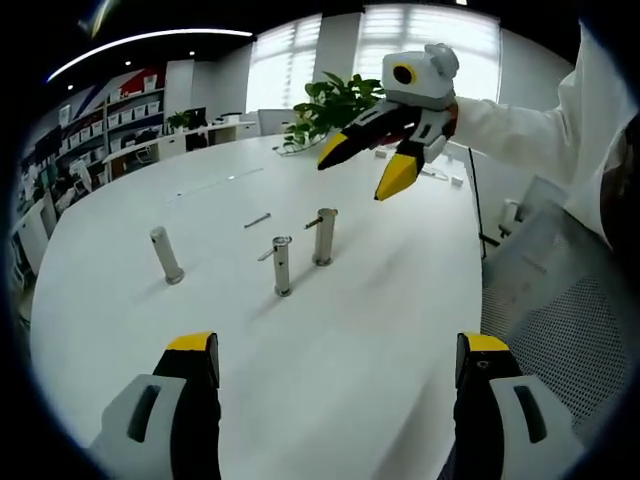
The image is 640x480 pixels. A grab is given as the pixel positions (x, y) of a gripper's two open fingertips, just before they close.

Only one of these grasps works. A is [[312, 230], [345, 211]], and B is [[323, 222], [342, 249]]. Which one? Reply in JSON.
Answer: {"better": "B", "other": "finger_hits_object"}

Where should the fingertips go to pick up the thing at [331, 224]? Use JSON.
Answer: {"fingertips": [[289, 246], [342, 229]]}

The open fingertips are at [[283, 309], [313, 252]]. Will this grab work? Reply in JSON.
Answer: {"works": false, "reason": "slips"}

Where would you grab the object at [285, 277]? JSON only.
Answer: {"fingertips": [[259, 268], [299, 261]]}

